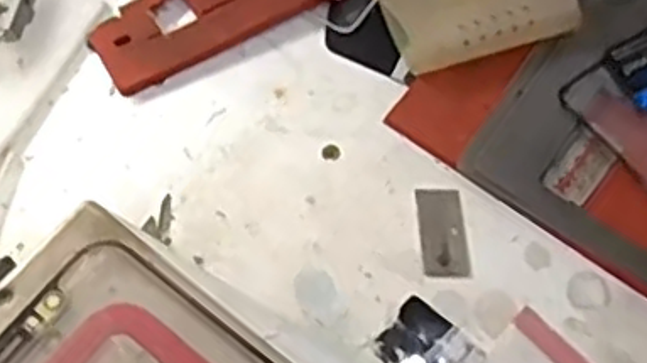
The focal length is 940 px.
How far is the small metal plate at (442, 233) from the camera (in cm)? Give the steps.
Opposite edges: (437, 189), (448, 278)
True size ~ 3.7 cm
Size in pixels = sqrt((448 - 437)**2 + (278 - 189)**2) = 90 px
Distance from the camera = focal length * true size / size in pixels = 940 * 3.7 / 90 = 38.6 cm
